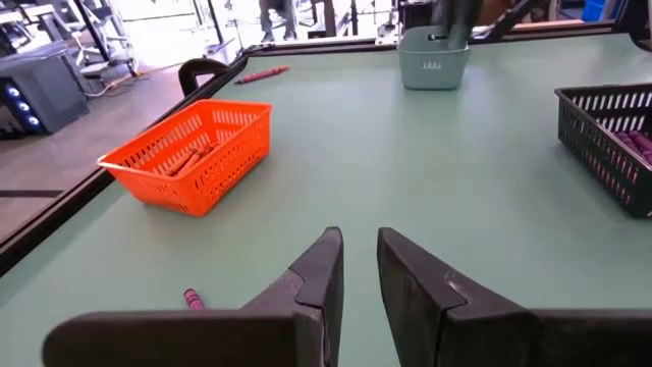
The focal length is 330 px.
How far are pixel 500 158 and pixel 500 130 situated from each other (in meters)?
0.067

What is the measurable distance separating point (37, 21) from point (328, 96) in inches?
153.36

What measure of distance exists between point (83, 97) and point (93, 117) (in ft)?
0.964

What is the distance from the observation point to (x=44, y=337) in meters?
0.245

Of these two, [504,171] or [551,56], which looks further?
[551,56]

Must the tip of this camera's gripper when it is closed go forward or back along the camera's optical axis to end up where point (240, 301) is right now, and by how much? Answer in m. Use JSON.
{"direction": "forward", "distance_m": 0.143}

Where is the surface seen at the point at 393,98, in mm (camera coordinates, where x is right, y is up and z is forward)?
(104, 142, 533)

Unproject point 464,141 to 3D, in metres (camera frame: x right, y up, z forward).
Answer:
(0.165, 0.055, 0.404)

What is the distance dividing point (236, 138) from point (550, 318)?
1.134 feet

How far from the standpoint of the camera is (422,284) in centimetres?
6.7

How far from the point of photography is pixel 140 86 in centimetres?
349.8

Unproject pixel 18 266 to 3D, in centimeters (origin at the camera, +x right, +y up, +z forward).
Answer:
(-29.7, -7.7, 31.2)

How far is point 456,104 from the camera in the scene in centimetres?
48.9

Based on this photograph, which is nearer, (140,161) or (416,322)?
(416,322)

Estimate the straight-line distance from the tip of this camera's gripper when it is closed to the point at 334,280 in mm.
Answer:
38

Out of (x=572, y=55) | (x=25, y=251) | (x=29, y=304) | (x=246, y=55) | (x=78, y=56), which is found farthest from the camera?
(x=78, y=56)

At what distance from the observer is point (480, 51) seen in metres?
0.675

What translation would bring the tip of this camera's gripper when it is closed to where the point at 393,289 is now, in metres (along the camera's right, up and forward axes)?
(0.006, -0.007, -0.025)

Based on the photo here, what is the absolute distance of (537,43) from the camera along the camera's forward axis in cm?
68.0

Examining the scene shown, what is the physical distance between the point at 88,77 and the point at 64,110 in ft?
2.400

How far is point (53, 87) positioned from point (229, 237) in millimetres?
3456

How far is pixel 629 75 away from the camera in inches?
19.60

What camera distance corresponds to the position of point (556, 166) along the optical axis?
0.341m

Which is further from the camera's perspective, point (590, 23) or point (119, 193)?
point (590, 23)

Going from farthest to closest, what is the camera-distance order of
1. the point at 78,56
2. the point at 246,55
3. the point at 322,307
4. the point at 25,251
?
the point at 78,56
the point at 246,55
the point at 25,251
the point at 322,307

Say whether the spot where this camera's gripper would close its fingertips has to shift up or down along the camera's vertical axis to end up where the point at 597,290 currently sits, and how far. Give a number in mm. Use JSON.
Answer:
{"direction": "down", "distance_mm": 53}

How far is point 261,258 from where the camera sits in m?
0.287
